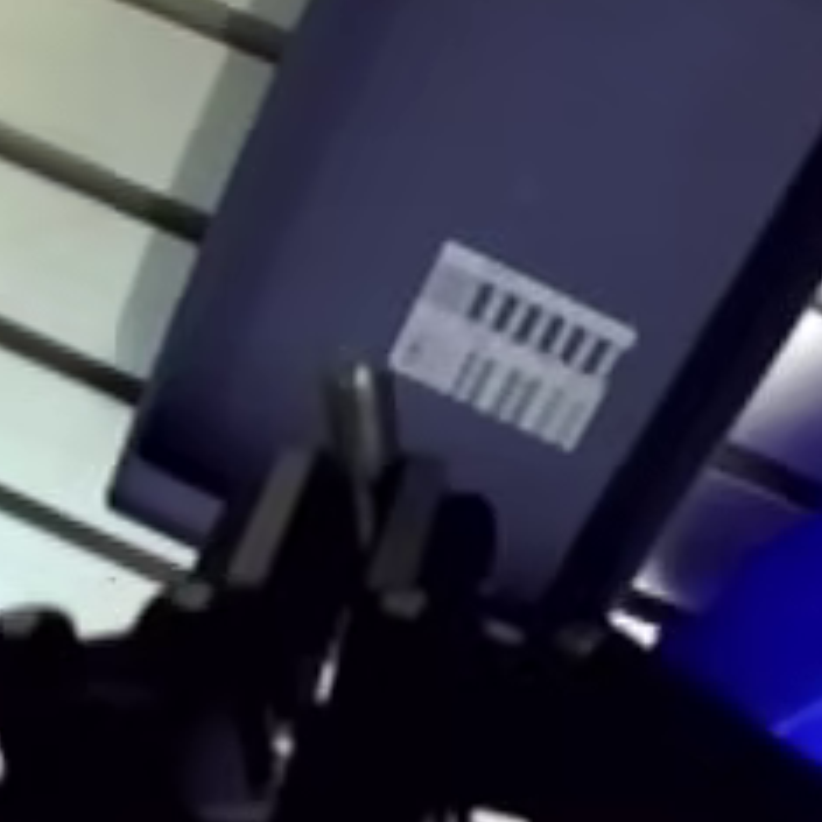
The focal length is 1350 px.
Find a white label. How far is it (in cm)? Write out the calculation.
Pixel: (508, 344)
Opposite edges: (418, 302), (602, 395)
Span in the image = √((602 - 418)² + (395 - 302)²) = 206 px
Actual span ≈ 5.0 cm
Distance from the camera = focal length × actual span / span in the image = 1350 × 5.0 / 206 = 32.8 cm
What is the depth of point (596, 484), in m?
0.34
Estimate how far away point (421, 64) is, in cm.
29.3
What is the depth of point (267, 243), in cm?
31.0
